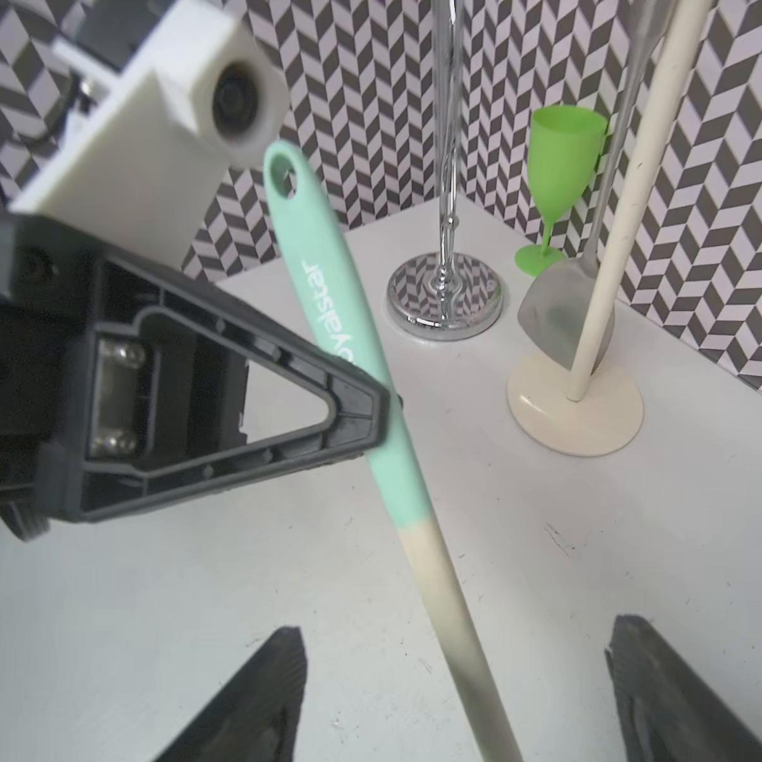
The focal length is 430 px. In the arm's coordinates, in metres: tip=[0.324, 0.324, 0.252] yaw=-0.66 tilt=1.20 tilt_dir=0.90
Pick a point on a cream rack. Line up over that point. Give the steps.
Cream rack: at (575, 423)
Spot straight below the gripper: (417, 747)
Error right in the picture ≈ 0.157 m
Error up in the picture ≈ 0.242 m
Picture right, in the arm's axes = (cos(yaw), sin(yaw)) = (cos(-0.66), sin(-0.66)) = (0.790, -0.613)
Picture up, in the arm's axes = (-sin(yaw), cos(yaw)) = (0.613, 0.790)
Move = error right × picture right + error up × picture up = 0.157 × (0.790, -0.613) + 0.242 × (0.613, 0.790) = (0.272, 0.095) m
Goal = tip + move = (0.324, 0.324) + (0.272, 0.095) = (0.596, 0.419) m
Length of the move = √(0.272² + 0.095²) = 0.288 m
Lined up already (within 0.02 m)? 0.288 ≥ 0.02, so no
